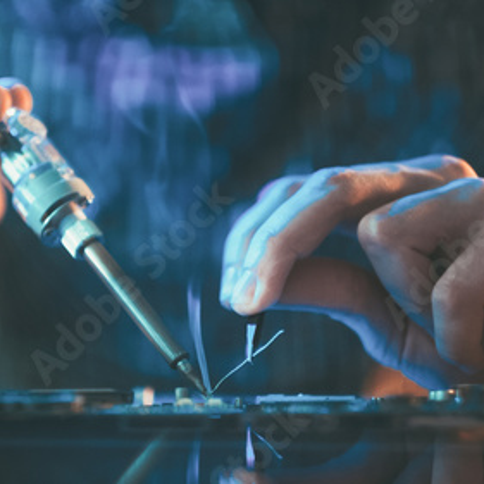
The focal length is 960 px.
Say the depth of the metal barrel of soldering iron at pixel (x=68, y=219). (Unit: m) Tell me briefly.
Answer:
That's 0.277m.
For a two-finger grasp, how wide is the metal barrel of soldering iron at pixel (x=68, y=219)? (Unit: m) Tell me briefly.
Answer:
About 0.018m across.
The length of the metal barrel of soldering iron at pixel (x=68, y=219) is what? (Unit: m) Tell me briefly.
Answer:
Probably 0.095m.
